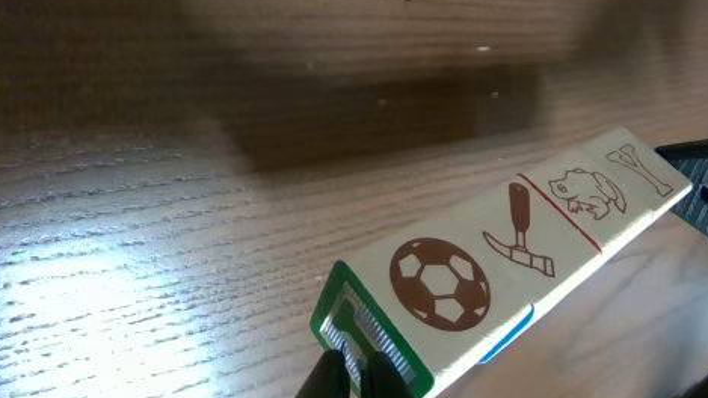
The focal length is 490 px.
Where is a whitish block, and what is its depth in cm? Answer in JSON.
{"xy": [438, 293], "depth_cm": 9.5}
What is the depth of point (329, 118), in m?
0.139
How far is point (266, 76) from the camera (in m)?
0.125
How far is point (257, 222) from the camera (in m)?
0.137
